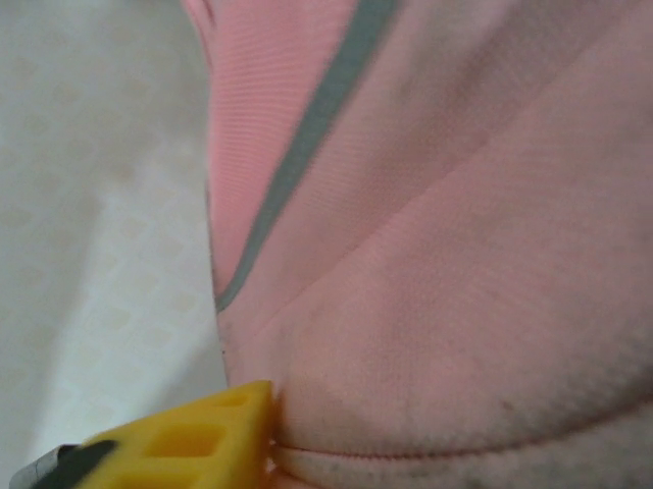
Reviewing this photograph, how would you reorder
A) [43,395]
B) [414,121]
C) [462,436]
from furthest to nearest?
[43,395] → [414,121] → [462,436]

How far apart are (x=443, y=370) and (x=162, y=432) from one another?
1.94 inches

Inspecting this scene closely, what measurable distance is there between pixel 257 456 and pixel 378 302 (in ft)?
0.126

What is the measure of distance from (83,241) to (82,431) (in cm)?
20.9

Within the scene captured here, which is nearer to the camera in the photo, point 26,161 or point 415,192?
point 415,192

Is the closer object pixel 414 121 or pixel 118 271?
pixel 414 121

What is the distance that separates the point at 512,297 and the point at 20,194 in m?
0.524

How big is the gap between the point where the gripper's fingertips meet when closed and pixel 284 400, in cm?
1.1

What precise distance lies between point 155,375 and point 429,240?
1.535ft

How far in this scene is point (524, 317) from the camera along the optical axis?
0.063 m

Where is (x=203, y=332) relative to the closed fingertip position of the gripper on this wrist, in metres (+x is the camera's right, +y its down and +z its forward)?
(-0.150, 0.067, 0.395)

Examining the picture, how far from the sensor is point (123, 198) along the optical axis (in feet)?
1.541

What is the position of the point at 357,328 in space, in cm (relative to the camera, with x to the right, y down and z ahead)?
(0.7, 1.8, 8.8)

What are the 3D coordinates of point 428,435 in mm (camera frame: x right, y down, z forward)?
(17, 31, 67)

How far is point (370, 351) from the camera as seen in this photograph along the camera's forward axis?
0.083 m

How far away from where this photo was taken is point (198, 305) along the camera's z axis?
0.489 metres

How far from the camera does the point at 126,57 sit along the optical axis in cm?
48.3

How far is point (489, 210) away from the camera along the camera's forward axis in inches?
2.90

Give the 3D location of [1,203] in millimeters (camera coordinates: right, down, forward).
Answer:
(-350, -48, 429)

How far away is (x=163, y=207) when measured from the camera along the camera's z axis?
1.588 feet

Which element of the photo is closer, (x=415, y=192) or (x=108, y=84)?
(x=415, y=192)

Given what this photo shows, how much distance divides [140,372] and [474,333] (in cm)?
47.8

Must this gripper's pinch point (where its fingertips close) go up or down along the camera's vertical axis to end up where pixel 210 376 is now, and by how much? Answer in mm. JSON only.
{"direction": "down", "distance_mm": 121}

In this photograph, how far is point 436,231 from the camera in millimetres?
82

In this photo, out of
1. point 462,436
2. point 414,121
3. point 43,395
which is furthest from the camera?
point 43,395

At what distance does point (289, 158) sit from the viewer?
0.127 m

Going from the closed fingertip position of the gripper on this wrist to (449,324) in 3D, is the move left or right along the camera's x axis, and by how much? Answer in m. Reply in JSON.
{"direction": "right", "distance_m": 0.022}
